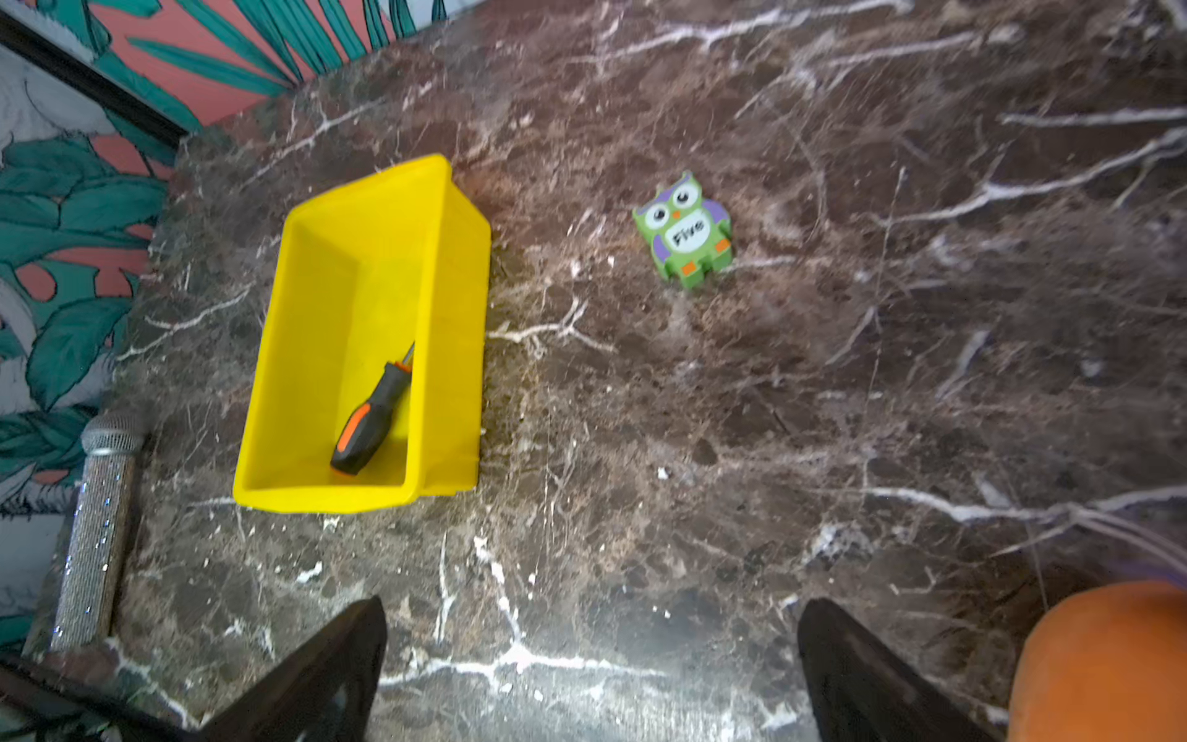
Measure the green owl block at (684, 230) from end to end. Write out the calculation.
Actual span ≈ 6.5 cm
Endpoints: (659, 192), (710, 269)
Span in the image = √((710 - 659)² + (269 - 192)²) = 92 px
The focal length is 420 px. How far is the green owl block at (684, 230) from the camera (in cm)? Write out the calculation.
Depth = focal length × actual span / span in the image = 420 × 6.5 / 92 = 29.7 cm
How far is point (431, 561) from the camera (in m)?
0.322
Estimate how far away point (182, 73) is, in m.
0.604
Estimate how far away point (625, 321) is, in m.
0.307
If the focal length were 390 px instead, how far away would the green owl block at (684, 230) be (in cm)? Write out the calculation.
Depth = focal length × actual span / span in the image = 390 × 6.5 / 92 = 27.6 cm
